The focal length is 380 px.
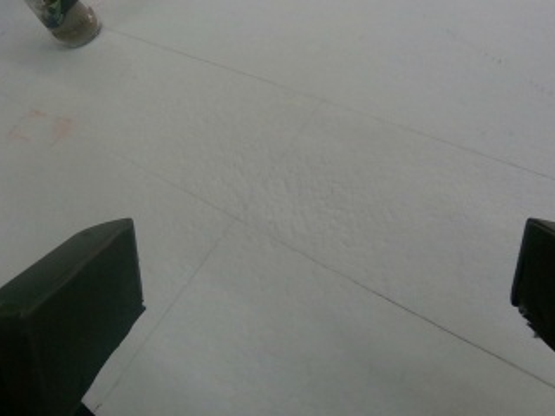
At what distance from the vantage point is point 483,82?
216mm

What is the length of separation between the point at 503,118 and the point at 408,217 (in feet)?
0.27

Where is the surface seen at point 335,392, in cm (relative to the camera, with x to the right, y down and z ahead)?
(2.4, 7.6, 15.4)

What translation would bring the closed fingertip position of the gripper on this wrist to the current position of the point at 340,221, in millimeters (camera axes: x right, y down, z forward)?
(19, 0, 79)

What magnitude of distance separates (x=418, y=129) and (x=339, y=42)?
0.09m

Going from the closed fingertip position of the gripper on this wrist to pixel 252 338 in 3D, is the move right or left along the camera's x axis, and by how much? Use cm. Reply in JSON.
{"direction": "left", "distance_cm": 2.4}

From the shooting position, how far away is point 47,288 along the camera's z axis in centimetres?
6.4

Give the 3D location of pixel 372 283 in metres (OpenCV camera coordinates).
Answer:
(0.044, 0.035, 0.173)

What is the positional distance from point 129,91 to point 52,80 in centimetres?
7.3

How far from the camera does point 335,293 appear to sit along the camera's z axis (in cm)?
17.4

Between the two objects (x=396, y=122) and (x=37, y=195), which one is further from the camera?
(x=37, y=195)

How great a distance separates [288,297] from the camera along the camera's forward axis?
177 mm

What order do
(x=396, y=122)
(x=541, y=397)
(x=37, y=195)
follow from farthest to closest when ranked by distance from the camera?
(x=37, y=195), (x=396, y=122), (x=541, y=397)

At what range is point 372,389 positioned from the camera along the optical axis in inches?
6.00

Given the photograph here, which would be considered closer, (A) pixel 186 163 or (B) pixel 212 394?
(B) pixel 212 394

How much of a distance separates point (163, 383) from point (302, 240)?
0.300 feet

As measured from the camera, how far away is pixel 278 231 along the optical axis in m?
0.20

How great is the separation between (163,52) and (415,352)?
0.26m

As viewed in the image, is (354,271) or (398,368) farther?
(354,271)

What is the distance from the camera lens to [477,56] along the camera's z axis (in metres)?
0.23

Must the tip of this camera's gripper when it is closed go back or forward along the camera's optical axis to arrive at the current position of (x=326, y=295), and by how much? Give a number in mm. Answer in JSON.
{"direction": "forward", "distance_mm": 62}

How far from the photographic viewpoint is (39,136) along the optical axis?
265 millimetres

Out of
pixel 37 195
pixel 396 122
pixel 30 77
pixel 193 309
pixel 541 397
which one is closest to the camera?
pixel 541 397

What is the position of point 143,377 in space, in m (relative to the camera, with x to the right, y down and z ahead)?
(-0.061, 0.077, 0.173)

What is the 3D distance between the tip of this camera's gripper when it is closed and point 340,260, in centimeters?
7.4

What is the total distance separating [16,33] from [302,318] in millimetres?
354

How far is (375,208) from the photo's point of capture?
0.625ft
